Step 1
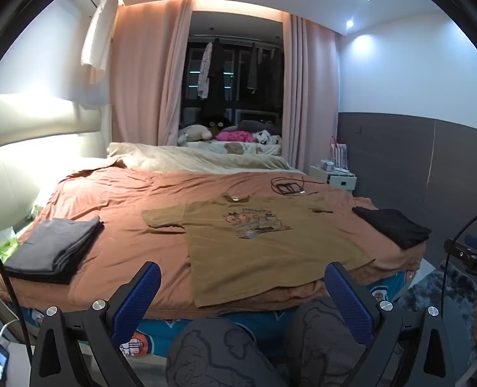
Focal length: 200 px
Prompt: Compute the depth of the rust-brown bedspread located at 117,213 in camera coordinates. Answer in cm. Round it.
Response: I'd estimate 70 cm.

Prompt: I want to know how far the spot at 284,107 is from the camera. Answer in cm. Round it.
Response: Somewhere near 194 cm.

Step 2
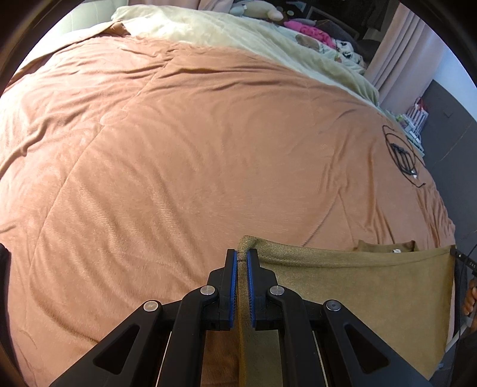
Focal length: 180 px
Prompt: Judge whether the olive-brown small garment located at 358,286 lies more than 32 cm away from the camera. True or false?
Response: False.

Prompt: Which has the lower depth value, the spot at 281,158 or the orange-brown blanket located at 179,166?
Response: It looks like the orange-brown blanket located at 179,166 is nearer.

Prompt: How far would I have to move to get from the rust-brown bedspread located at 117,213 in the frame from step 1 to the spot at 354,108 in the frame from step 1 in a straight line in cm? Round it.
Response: About 235 cm apart.

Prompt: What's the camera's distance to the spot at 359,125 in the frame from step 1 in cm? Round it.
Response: I'd estimate 177 cm.

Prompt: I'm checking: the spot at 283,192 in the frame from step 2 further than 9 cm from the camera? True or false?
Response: True.

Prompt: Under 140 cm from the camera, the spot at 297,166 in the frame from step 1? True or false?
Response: False.

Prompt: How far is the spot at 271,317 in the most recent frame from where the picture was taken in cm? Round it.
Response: About 6 cm.

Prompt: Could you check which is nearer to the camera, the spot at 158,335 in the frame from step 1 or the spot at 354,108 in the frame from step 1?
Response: The spot at 158,335 in the frame from step 1 is closer to the camera.

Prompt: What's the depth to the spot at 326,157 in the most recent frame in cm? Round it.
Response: 28 cm.

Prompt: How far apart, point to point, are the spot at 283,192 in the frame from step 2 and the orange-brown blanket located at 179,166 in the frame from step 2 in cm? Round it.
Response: About 12 cm, straight-line.

